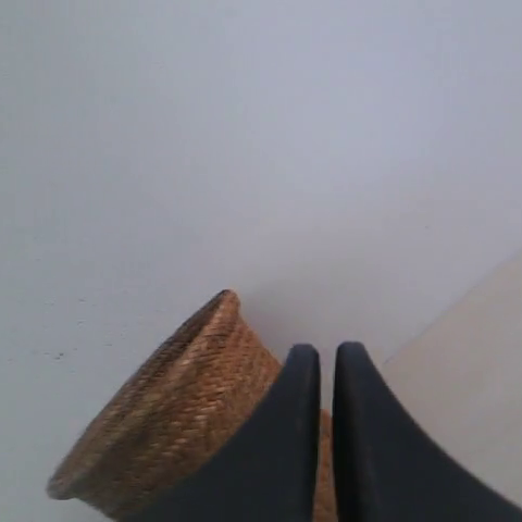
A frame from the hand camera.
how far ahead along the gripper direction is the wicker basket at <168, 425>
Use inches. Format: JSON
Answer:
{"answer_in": 10}
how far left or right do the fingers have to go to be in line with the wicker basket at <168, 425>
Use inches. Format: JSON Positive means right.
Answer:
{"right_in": -5}
